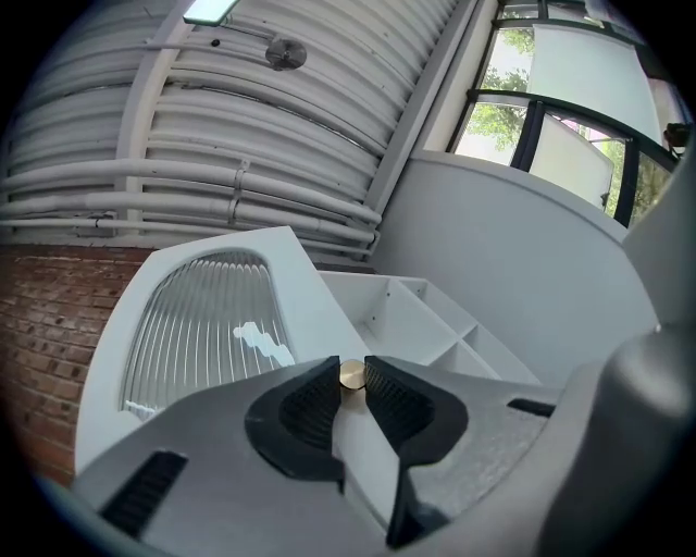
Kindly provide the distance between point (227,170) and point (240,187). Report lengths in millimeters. 109 mm
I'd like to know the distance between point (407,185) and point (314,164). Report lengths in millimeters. 788 mm
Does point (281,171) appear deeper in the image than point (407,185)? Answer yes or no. no
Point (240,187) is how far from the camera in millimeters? 688 mm
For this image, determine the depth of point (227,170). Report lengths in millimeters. 604 mm
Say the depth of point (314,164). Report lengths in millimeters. 1131 mm
